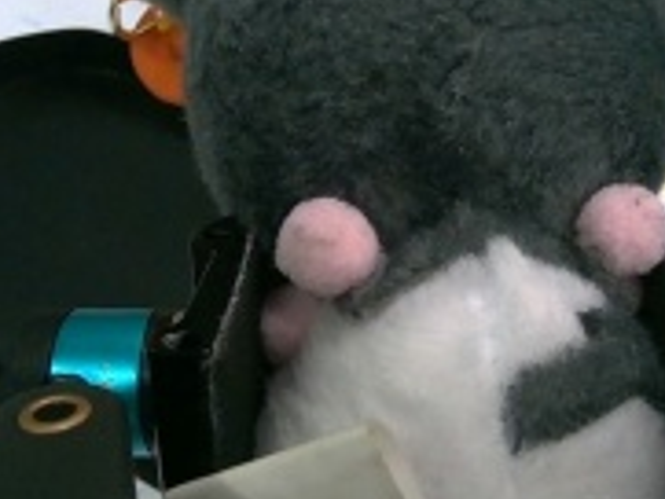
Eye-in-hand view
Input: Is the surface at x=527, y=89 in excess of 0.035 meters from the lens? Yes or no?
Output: Yes
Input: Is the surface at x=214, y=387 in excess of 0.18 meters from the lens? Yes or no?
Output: No
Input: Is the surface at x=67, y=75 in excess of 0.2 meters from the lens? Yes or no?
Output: Yes
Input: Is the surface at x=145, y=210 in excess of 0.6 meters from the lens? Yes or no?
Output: No
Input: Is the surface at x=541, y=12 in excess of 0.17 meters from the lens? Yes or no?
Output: No
